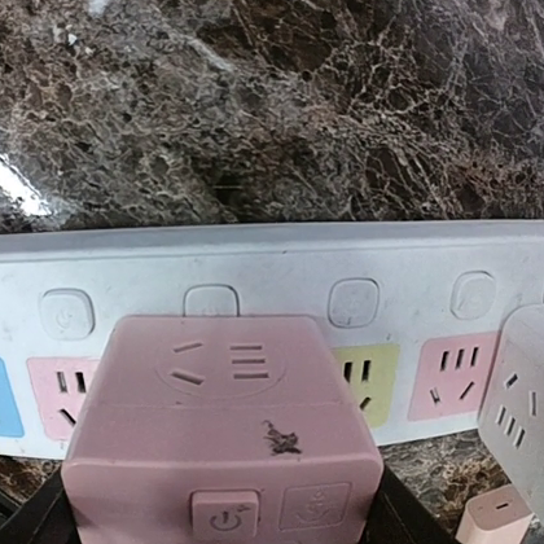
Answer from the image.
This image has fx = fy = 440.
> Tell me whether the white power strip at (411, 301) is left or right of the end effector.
right
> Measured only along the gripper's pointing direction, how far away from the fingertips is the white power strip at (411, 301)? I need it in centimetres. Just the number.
4.6
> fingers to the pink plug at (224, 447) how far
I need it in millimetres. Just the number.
27
